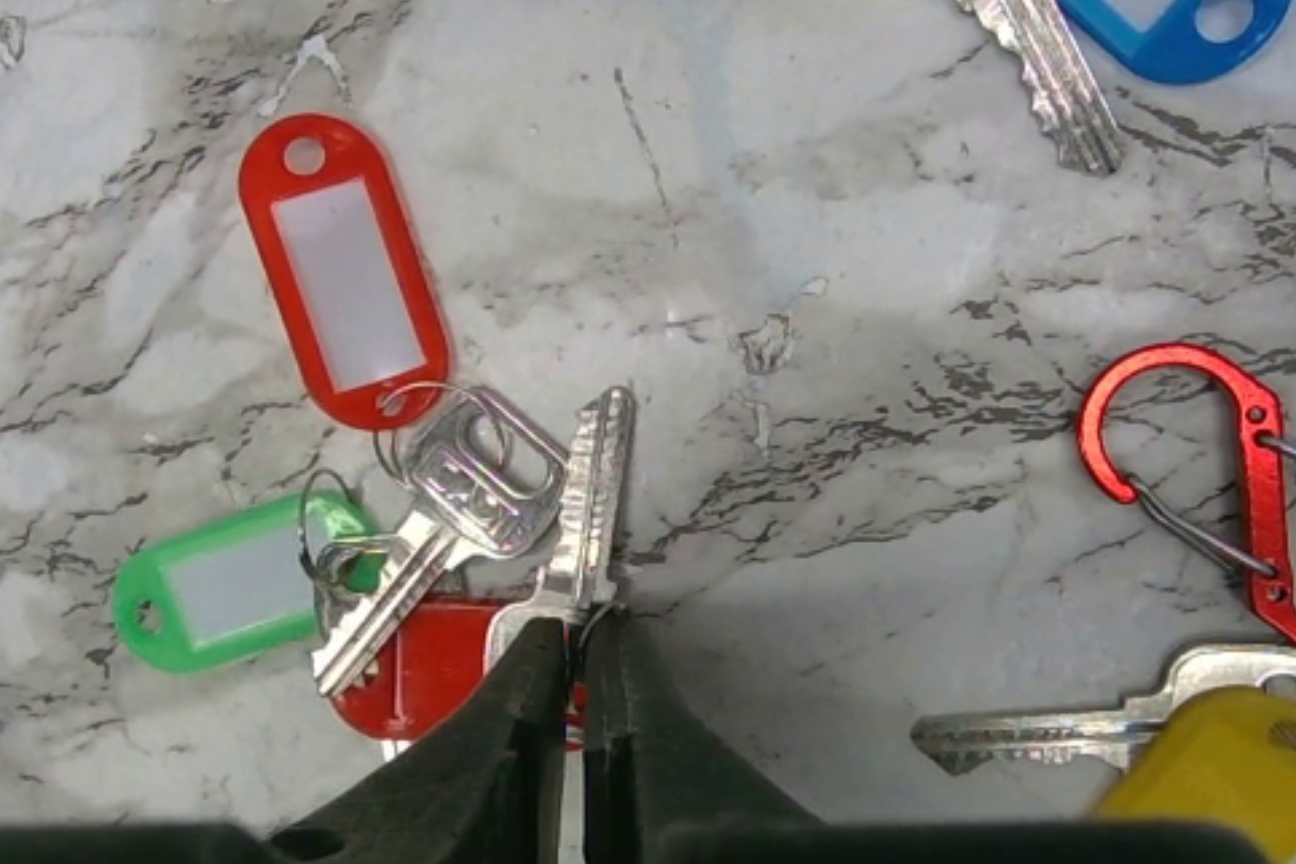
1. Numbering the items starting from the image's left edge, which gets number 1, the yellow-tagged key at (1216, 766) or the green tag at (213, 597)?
the green tag
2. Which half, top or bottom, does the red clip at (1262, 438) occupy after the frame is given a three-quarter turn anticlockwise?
bottom
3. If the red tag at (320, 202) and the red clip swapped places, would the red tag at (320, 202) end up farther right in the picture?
yes
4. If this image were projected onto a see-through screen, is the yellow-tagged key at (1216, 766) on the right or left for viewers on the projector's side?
right
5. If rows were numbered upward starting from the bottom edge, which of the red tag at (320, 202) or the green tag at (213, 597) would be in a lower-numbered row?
the green tag
